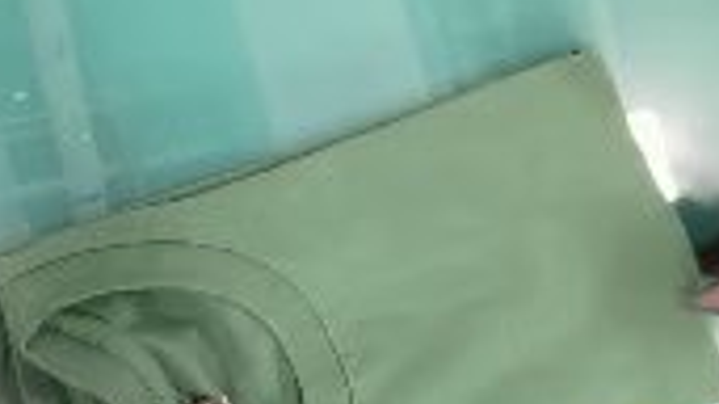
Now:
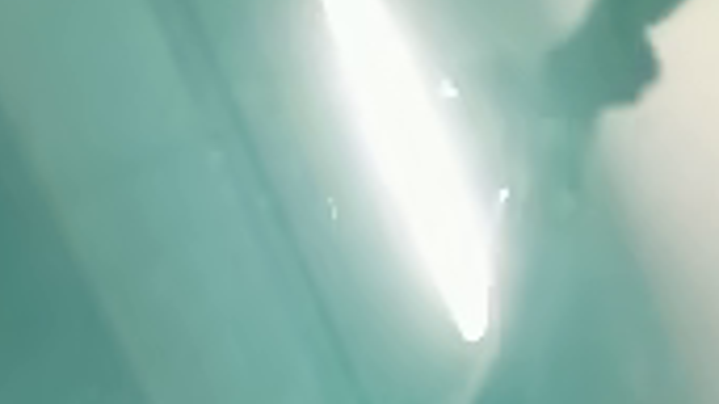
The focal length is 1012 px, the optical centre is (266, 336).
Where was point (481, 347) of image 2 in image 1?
out of view
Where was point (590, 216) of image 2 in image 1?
out of view
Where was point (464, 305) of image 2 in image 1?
out of view
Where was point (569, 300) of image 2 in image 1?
out of view
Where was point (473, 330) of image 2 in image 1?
out of view
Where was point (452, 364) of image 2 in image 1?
out of view
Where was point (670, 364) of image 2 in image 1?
out of view
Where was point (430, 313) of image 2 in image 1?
out of view
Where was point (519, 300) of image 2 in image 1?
out of view
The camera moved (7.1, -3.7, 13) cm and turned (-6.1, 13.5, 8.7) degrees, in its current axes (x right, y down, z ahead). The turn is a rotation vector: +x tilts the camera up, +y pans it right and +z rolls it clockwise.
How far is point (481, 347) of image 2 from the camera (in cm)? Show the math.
Same point in image 1: out of view, so can't triangulate
Depth ≈ 47.9 cm
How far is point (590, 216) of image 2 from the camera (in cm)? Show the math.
Same point in image 1: out of view, so can't triangulate
Depth ≈ 51.2 cm
